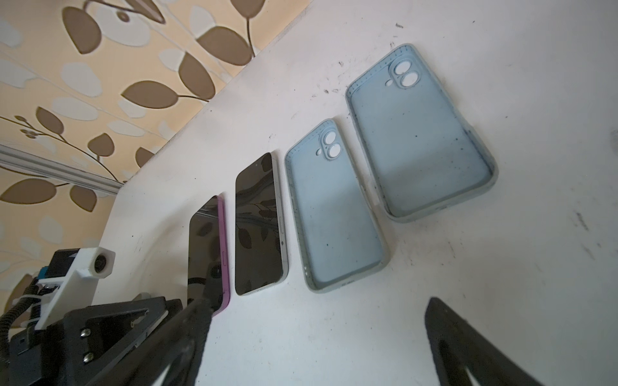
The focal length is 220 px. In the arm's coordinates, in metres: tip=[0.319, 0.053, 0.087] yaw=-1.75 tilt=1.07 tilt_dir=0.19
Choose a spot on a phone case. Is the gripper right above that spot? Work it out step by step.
Phone case: at (430, 160)
Going straight down, the gripper lands at: (376, 311)
Offset right in the picture ~ 0.058 m
Offset up in the picture ~ 0.093 m
Picture right, in the arm's axes = (cos(yaw), sin(yaw)) = (cos(-1.75), sin(-1.75)) = (-0.178, -0.984)
Picture up, in the arm's axes = (-sin(yaw), cos(yaw)) = (0.984, -0.178)
Move = offset right * picture right + offset up * picture up = 0.058 * (-0.178, -0.984) + 0.093 * (0.984, -0.178) = (0.081, -0.074) m
Goal = tip + move = (0.319, 0.053) + (0.081, -0.074) = (0.400, -0.021) m
Length of the move = sqrt(0.081**2 + (-0.074)**2) = 0.110 m
Lined up (within 0.02 m)? 0.110 >= 0.02, so no
